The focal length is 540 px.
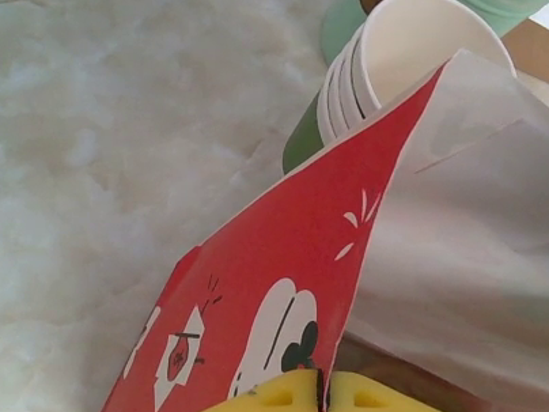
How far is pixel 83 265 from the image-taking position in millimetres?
325

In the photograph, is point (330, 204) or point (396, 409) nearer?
point (396, 409)

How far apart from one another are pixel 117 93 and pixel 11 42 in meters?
0.07

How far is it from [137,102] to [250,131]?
3.03 inches

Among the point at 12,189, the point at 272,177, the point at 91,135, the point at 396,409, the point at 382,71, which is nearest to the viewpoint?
the point at 396,409

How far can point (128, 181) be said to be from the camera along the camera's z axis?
1.131 ft

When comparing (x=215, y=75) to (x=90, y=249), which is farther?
(x=215, y=75)

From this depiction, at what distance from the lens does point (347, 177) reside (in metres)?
0.12

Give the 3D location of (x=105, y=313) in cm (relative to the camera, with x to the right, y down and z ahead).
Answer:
(-9.8, 6.3, 32.2)

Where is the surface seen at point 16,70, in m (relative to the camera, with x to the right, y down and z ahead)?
(-0.158, -0.084, 0.341)

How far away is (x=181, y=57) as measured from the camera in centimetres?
37.6

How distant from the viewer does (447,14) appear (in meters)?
0.26

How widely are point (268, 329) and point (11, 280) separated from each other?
0.791 feet

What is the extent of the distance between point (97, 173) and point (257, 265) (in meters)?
0.23

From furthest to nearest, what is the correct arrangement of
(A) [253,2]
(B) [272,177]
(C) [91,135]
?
(A) [253,2], (B) [272,177], (C) [91,135]

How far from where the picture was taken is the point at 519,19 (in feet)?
1.00

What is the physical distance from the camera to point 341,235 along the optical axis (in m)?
0.11

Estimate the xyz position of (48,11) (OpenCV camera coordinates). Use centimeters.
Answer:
(-14.5, -12.5, 35.6)

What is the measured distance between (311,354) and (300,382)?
0.01m

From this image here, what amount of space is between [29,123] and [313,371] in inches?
11.74

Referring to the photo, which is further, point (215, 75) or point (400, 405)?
point (215, 75)

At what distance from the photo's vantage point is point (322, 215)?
11.9 cm

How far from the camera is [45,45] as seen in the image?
35.0 cm
